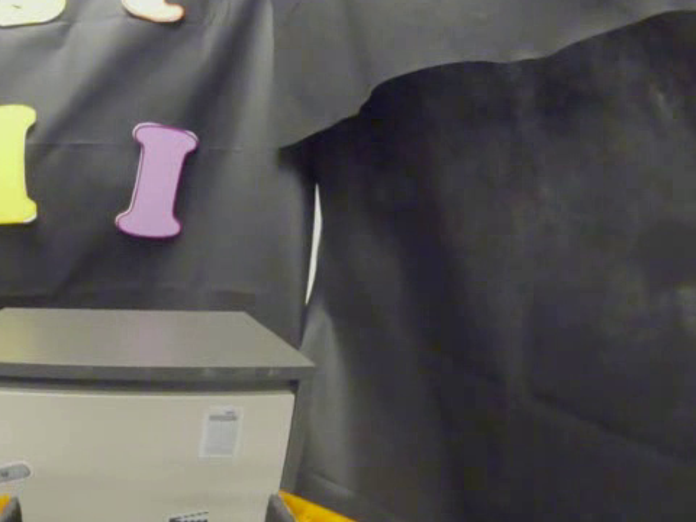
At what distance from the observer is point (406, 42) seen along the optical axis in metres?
0.623

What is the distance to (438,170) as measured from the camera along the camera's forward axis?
0.705m

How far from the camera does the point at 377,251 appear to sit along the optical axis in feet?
2.846

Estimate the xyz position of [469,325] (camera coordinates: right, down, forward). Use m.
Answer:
(0.181, 0.096, 0.656)

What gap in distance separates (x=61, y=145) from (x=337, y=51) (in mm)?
617

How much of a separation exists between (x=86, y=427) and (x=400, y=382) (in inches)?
21.90

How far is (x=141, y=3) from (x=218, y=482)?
1.179 meters

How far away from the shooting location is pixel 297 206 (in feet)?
3.422

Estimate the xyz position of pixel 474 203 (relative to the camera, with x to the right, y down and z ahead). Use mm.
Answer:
(187, -94, 643)

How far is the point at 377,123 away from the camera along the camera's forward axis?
840mm

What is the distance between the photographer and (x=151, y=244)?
963mm

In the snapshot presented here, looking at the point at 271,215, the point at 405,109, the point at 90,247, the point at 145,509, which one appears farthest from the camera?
the point at 271,215

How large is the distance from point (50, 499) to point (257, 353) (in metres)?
0.281

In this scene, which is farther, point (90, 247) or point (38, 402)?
point (90, 247)

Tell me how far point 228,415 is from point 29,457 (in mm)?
203

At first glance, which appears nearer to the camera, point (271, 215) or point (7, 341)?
point (7, 341)

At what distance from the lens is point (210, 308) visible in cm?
102.4

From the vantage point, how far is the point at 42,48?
31.75 inches

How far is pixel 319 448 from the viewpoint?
95.9cm

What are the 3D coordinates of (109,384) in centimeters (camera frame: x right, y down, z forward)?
(-20.9, 12.8, 36.4)

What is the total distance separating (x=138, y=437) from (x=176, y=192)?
74.6 centimetres

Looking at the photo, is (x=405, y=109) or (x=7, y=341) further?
(x=405, y=109)

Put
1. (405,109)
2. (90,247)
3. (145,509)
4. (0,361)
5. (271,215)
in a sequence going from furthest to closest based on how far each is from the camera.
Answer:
1. (271,215)
2. (90,247)
3. (405,109)
4. (145,509)
5. (0,361)
